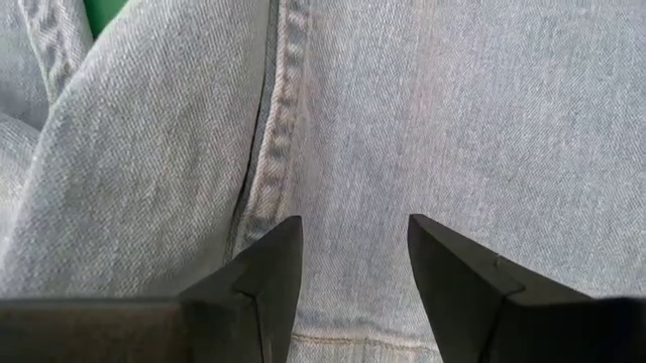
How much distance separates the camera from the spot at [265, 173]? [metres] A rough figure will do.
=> The depth of the spot at [265, 173] is 0.11 m.
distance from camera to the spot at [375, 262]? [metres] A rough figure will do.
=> The distance between the lens and the spot at [375, 262] is 0.13 m.
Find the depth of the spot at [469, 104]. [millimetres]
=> The spot at [469, 104] appears at a camera distance of 133 mm.
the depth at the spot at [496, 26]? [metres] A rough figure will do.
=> The range from the camera to the spot at [496, 26] is 0.13 m.
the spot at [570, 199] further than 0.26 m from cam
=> no
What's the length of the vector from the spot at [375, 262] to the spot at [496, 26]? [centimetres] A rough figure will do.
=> The spot at [496, 26] lies at a distance from the spot at [375, 262] of about 11 cm.
